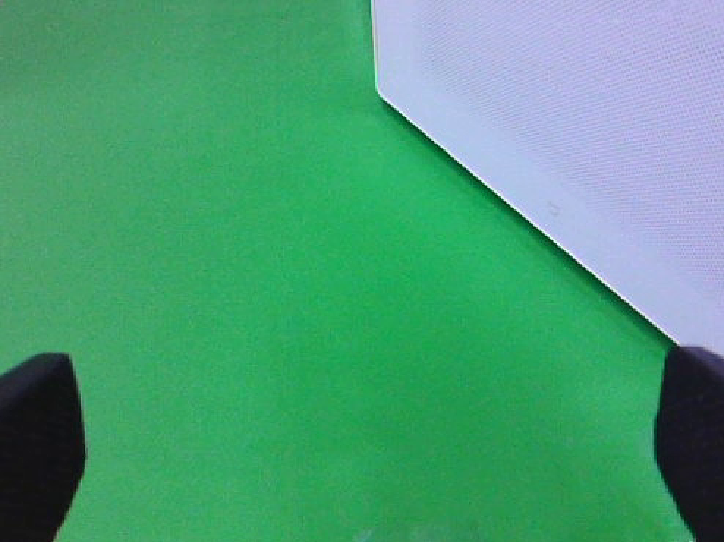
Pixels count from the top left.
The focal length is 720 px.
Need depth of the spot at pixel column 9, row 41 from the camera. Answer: 64.3 cm from the camera.
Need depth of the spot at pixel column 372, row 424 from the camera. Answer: 39.8 cm from the camera.
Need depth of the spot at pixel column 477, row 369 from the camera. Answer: 41.4 cm from the camera.
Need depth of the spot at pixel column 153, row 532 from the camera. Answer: 37.1 cm from the camera.
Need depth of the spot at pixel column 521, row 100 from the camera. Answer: 41.3 cm from the camera.
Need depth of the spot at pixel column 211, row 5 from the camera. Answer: 66.6 cm from the camera.
